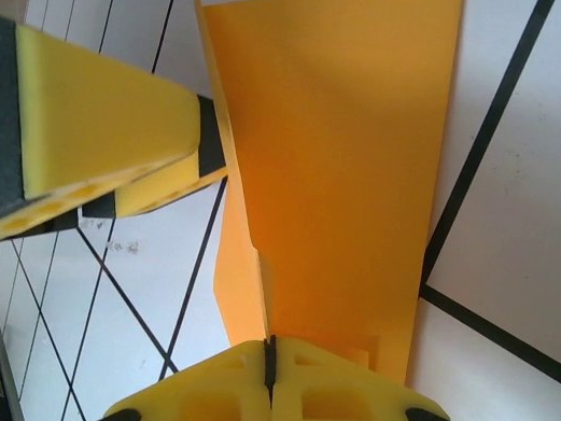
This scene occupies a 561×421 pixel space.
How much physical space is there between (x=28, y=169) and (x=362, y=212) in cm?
9.0

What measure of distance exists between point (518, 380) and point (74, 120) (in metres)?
0.116

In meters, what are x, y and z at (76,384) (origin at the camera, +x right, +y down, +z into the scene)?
(-0.144, 0.123, 0.293)

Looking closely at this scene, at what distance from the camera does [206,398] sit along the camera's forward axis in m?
0.071

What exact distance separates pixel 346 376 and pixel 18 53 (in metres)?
0.088

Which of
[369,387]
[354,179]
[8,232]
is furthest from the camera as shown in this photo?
[354,179]

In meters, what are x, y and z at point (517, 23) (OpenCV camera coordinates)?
(0.060, -0.047, 0.108)

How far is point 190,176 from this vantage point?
0.488 feet

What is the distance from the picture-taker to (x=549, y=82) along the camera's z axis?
0.336 ft

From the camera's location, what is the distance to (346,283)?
13.2cm

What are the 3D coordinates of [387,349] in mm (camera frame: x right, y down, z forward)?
(31, 40, 124)

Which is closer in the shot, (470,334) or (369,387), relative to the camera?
(369,387)

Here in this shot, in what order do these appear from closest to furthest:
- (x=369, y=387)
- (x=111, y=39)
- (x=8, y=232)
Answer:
(x=369, y=387)
(x=8, y=232)
(x=111, y=39)

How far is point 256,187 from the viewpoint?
14.9cm

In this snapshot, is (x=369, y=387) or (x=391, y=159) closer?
(x=369, y=387)

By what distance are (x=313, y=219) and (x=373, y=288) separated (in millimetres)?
29

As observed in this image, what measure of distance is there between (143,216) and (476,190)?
18.4 centimetres

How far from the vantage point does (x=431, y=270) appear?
119 mm

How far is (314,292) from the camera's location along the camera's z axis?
137 millimetres

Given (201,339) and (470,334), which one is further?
(201,339)

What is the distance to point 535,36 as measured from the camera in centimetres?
10.5

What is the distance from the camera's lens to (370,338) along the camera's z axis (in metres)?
0.127

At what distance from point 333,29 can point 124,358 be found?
21.0cm
